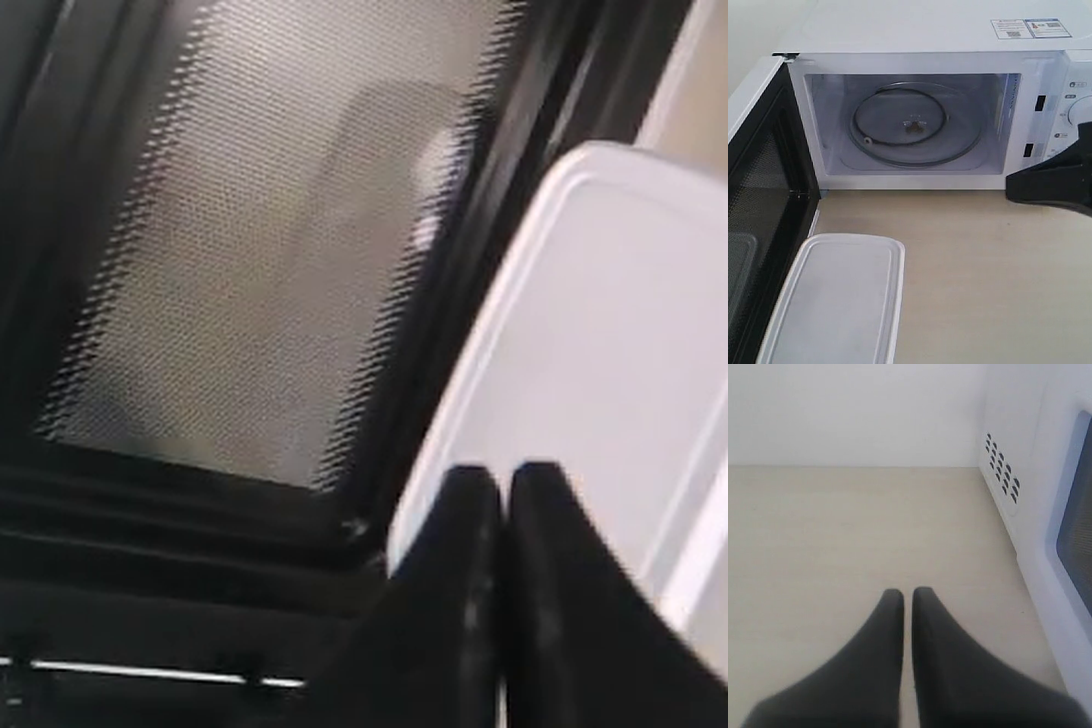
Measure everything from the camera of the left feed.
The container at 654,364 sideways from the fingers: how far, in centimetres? 5 cm to the right.
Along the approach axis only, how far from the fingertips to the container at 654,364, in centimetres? 19 cm.
